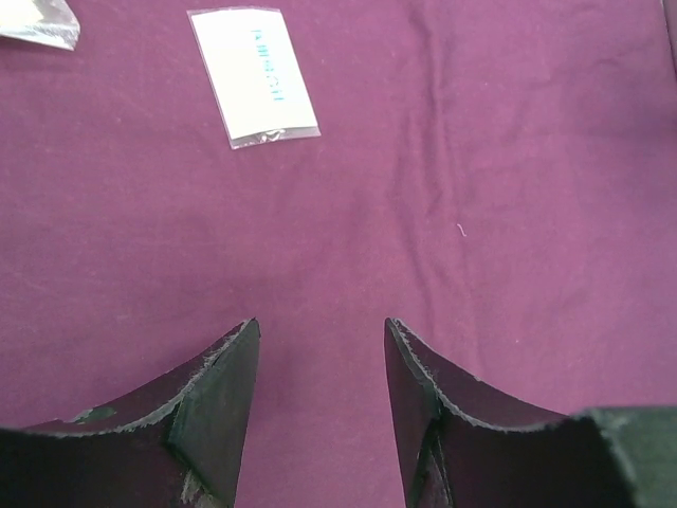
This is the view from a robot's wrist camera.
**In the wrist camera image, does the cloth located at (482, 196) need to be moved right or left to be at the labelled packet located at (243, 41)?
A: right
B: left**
B

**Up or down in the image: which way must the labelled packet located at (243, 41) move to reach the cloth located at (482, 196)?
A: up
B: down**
B

